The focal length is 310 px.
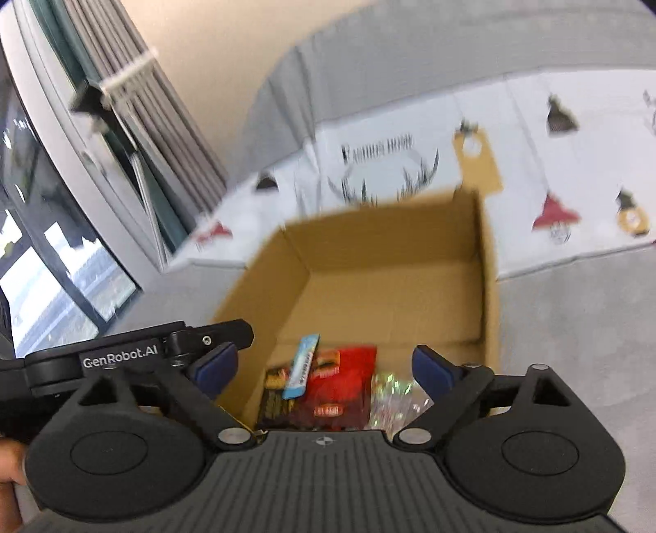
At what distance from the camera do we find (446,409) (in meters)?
0.067

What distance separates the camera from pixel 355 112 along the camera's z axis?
1.682 ft

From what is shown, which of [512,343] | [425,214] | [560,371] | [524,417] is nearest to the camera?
[524,417]

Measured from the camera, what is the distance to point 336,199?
20.86 inches

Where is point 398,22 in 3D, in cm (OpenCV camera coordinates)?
(14.0, -51.0, 44.2)

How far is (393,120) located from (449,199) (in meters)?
0.241

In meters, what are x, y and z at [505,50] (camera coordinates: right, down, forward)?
(0.319, -0.408, 0.366)

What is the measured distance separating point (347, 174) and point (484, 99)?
284 millimetres

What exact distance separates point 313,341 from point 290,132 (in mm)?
466

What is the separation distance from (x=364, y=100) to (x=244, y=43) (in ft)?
1.644

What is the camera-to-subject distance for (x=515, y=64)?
36.5 cm

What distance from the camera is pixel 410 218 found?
1.215 feet

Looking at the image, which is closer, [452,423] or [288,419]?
[452,423]

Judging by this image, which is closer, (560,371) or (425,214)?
(560,371)

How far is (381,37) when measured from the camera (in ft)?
1.530

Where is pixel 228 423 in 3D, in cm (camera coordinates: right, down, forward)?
(-2.2, 3.3, 6.1)

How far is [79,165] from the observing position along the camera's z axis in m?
0.722

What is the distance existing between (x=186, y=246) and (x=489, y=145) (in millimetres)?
509

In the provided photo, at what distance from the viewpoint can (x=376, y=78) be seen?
0.487m

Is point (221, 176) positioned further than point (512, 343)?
Yes

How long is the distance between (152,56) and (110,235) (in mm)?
601

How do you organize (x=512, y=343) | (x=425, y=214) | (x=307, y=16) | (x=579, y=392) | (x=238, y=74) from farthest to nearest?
(x=238, y=74), (x=307, y=16), (x=425, y=214), (x=512, y=343), (x=579, y=392)

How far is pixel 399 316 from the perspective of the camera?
1.137ft
